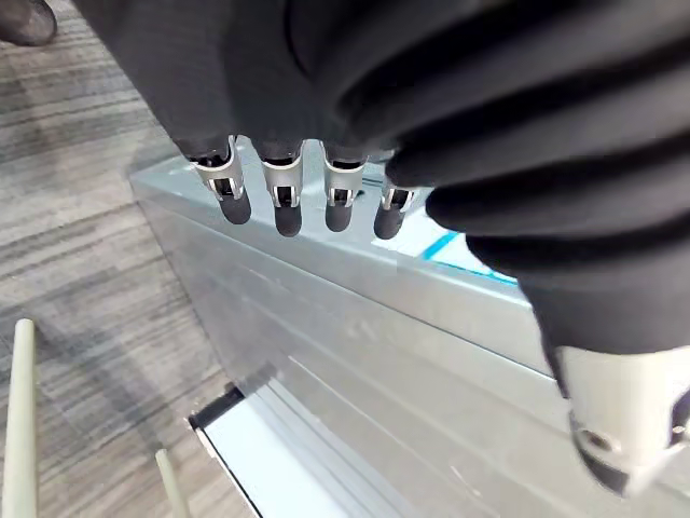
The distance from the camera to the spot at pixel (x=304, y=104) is 2.5 in.
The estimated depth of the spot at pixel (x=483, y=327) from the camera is 5.0 in.
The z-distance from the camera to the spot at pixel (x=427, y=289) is 5.5 in.
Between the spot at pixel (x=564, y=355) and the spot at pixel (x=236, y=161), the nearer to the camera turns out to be the spot at pixel (x=564, y=355).
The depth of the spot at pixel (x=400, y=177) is 2.6 in.
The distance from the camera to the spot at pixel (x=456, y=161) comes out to 2.0 in.
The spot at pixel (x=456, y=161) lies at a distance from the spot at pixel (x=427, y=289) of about 3.6 in.
